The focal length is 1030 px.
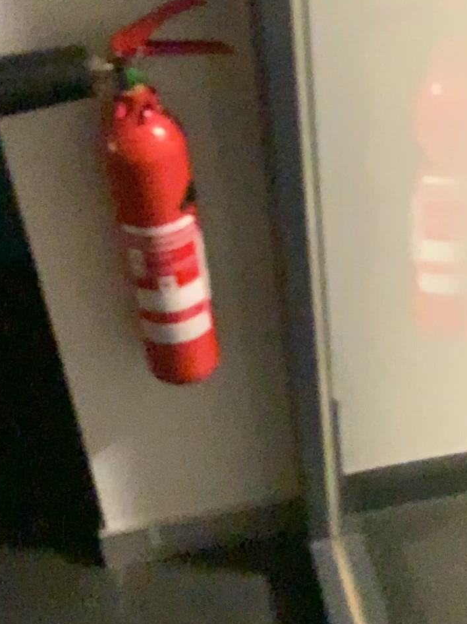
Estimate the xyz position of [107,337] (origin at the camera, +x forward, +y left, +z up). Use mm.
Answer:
(1461, 177, -35)

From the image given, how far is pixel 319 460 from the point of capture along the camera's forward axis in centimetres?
154

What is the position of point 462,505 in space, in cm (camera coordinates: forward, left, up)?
(180, -40, -33)

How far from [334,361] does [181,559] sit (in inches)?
19.0

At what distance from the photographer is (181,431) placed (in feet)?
5.24

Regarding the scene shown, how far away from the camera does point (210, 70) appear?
124 centimetres

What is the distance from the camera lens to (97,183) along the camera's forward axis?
1.27 meters

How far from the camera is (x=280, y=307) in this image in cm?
147

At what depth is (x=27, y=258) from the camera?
57.9 inches

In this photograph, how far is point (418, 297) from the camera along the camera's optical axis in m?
1.51

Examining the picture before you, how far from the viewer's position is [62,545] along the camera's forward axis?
1.78 meters

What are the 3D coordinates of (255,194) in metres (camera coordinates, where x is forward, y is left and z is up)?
(1.36, -0.03, 0.16)

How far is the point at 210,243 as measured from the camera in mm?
1384
